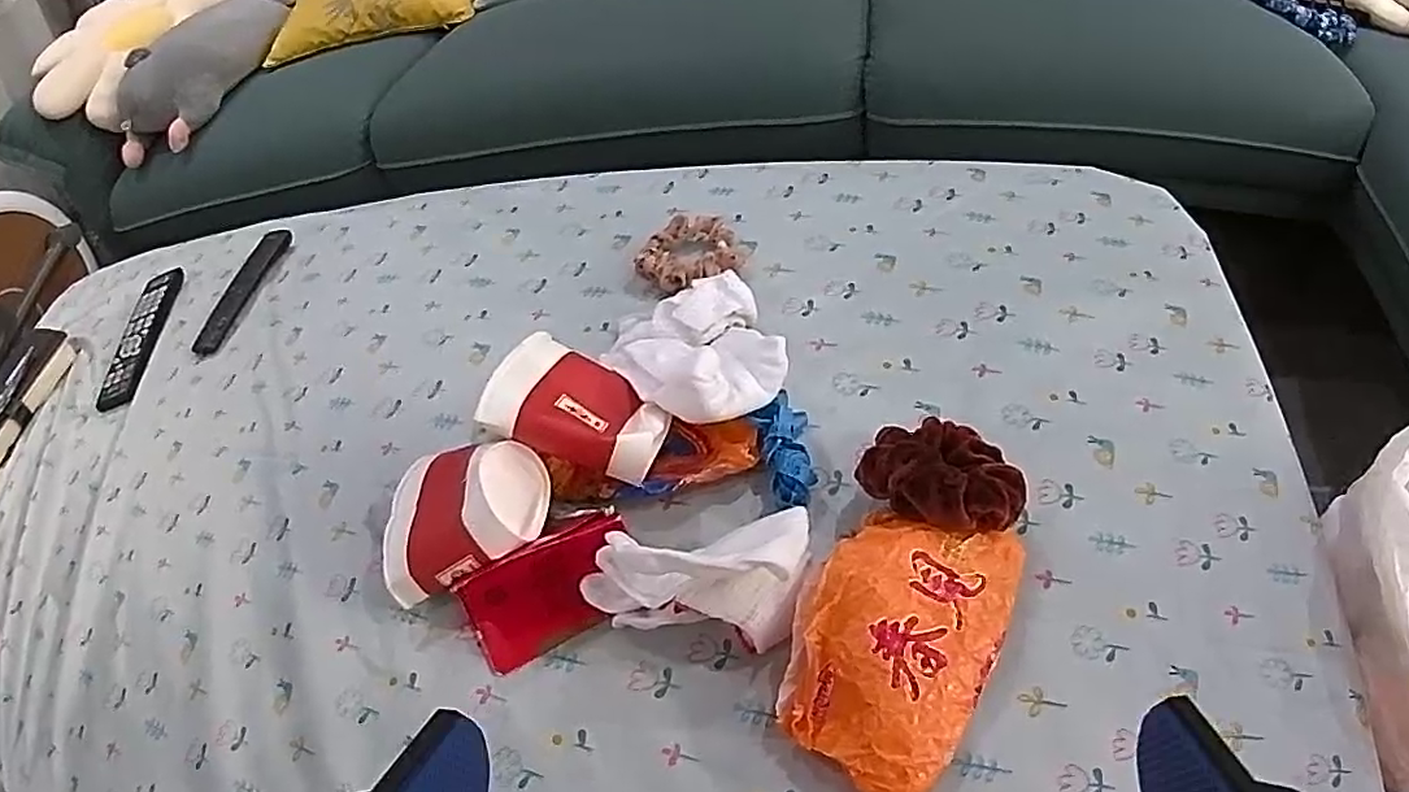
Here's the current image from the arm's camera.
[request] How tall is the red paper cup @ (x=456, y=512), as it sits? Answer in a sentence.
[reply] I'd say 2.7 inches.
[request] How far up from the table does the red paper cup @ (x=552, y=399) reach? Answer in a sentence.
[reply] It stands 3.2 inches high.
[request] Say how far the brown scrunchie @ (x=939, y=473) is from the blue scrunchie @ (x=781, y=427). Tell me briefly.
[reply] About 3.6 inches, straight-line.
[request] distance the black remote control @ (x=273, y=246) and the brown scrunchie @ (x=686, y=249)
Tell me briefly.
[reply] Roughly 16.7 inches.
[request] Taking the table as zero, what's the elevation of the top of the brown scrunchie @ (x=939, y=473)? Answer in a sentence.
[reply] It reaches 1.7 inches.
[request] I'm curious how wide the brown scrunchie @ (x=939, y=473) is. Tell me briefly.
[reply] Maybe 3.1 inches.
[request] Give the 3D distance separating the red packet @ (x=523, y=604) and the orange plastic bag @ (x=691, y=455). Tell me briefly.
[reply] Close to 4.7 inches.
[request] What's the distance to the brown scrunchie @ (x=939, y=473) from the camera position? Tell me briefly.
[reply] Around 14.1 inches.
